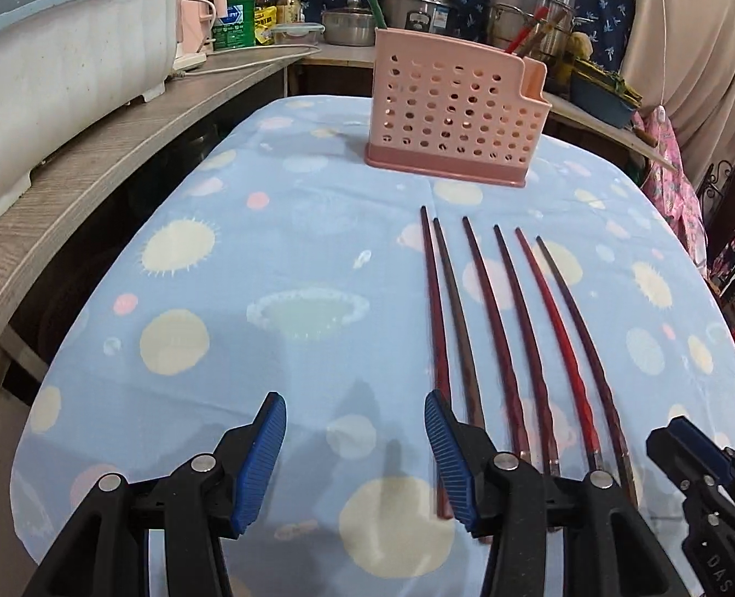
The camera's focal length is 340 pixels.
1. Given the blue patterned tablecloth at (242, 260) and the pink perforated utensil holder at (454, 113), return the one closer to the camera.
blue patterned tablecloth
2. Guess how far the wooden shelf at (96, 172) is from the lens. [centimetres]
19.4
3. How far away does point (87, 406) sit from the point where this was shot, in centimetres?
14.1
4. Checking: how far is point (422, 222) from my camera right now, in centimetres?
27.1
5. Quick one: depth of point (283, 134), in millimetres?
371
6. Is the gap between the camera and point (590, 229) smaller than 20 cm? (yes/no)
No
